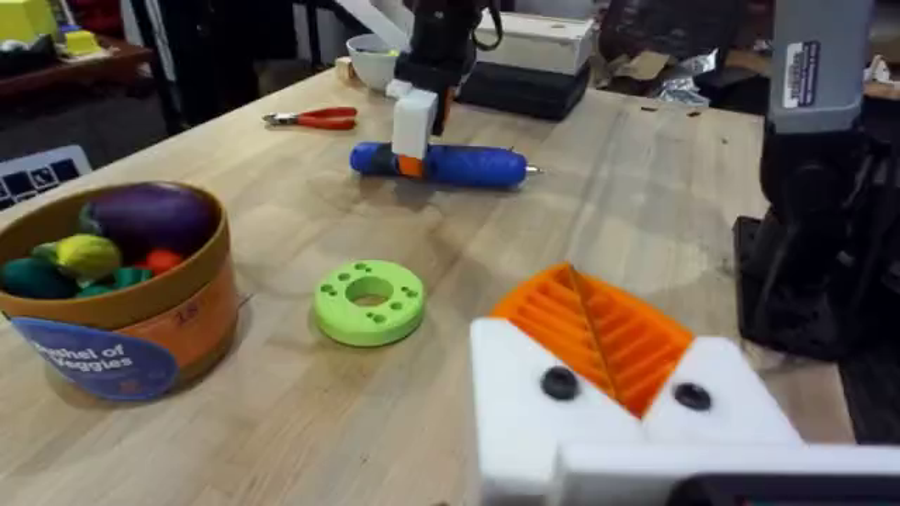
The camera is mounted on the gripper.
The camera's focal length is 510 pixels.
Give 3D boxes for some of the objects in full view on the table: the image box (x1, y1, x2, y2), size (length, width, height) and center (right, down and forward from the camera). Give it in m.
1. green plastic disc: [314, 260, 425, 347], [0.084, 0.081, 0.022], [-0.064, 0.043, 0.408] m

